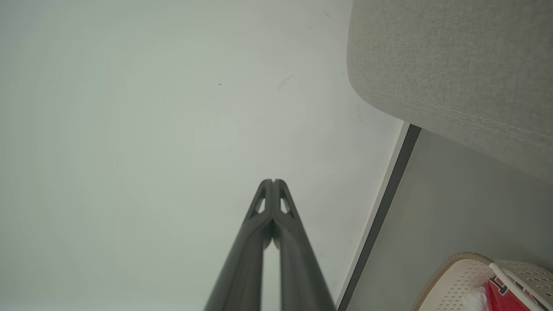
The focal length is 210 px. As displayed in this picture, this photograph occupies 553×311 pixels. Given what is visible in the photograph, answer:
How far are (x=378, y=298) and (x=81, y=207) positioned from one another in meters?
1.057

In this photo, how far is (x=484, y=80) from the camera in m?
0.147

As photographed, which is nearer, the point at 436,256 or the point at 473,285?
the point at 473,285

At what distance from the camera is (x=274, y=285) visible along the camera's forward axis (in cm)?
86.6

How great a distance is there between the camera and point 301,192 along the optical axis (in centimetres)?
67.5

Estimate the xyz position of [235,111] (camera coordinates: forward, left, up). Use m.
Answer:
(0.550, 0.101, 0.112)

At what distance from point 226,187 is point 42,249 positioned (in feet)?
2.220

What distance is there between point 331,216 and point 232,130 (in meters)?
0.439

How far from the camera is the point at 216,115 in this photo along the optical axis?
1.809ft

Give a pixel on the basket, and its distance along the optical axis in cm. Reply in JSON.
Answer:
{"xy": [458, 280], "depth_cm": 35.3}

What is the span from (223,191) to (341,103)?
1.404 ft

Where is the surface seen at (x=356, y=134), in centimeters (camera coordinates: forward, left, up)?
(59.4, -23.1, 5.7)

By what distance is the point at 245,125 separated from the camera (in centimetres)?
56.8

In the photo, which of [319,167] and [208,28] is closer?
[208,28]

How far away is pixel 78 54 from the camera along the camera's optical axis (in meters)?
0.458

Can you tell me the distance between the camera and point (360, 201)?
27.69 inches

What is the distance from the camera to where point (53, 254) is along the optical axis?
2.262ft

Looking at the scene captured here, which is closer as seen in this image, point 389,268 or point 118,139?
point 118,139
